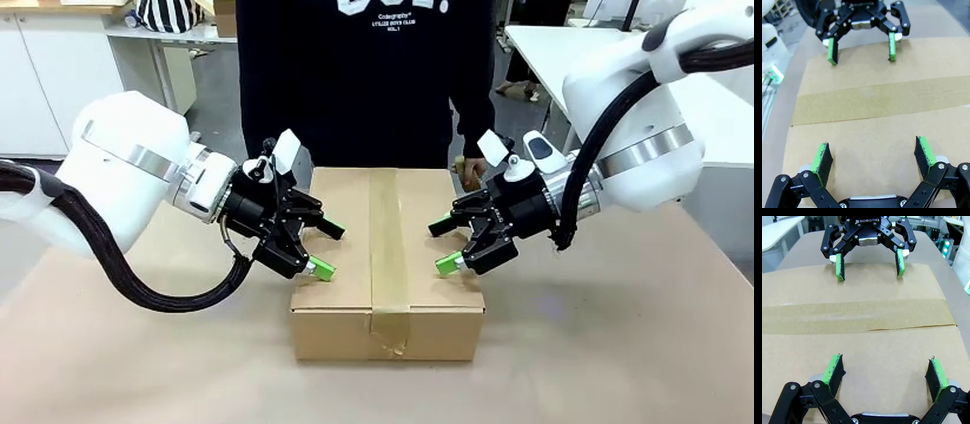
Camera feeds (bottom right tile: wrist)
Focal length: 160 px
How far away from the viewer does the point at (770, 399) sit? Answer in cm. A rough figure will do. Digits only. 12
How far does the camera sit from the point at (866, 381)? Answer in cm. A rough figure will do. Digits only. 13
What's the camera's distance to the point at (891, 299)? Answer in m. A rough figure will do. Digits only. 0.19
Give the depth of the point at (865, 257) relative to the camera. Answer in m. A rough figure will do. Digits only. 0.45
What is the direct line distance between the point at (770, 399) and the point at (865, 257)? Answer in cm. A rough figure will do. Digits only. 44
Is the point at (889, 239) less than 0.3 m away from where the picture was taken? Yes
